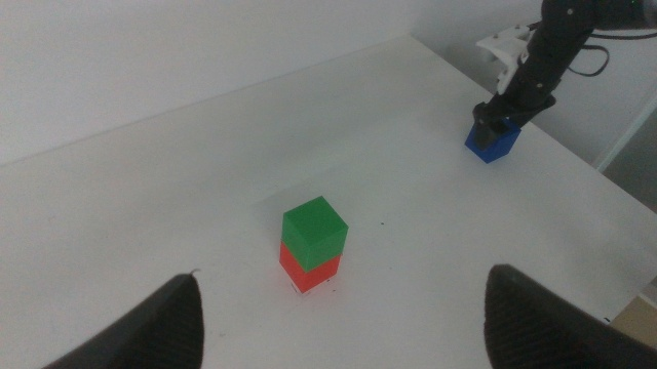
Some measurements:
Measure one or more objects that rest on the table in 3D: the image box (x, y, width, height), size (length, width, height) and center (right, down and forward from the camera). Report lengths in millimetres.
- red cube: [279, 241, 62, 52]; [67, 37, 41]; [-25, 100, 528] mm

